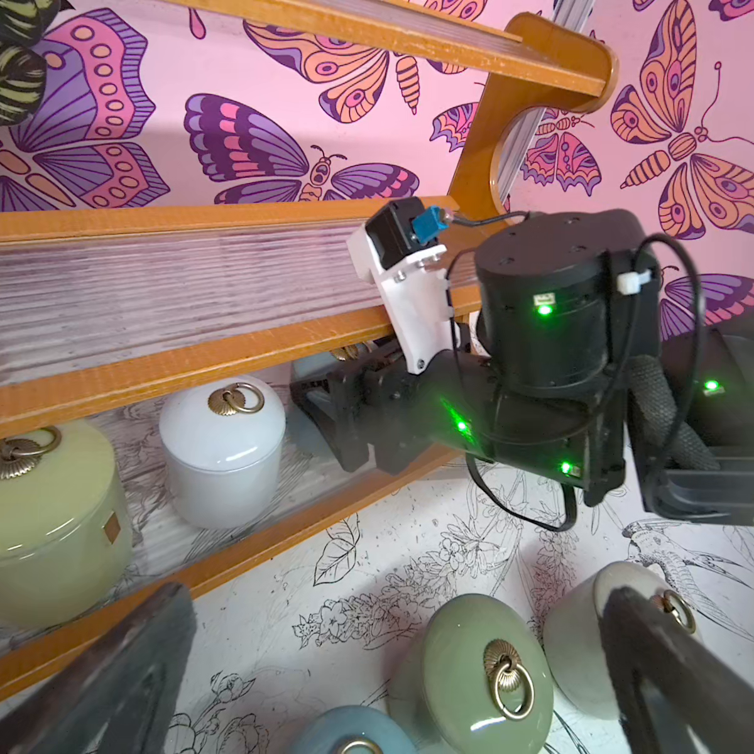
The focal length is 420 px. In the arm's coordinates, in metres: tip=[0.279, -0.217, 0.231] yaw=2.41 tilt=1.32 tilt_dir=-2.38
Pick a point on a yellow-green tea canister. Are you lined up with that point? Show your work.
Yellow-green tea canister: pixel (14, 517)
Going straight down, the gripper lands at: (313, 740)
Error right in the image ≈ -0.146 m
Error up in the image ≈ 0.062 m
Image right, in the arm's axes = (cos(yaw), sin(yaw)) = (cos(2.41), sin(2.41)) = (-0.744, 0.668)
Image up, in the arm's axes = (-sin(yaw), cos(yaw)) = (-0.668, -0.744)
Move = error right · image right + error up · image up = -0.146 · (-0.744, 0.668) + 0.062 · (-0.668, -0.744) = (0.067, -0.144) m
New position = tip + move = (0.279, -0.217) + (0.067, -0.144) = (0.346, -0.361) m
Length of the move = √(0.067² + (-0.144)²) = 0.159 m
Lined up (within 0.02 m)? 0.159 ≥ 0.02, so no
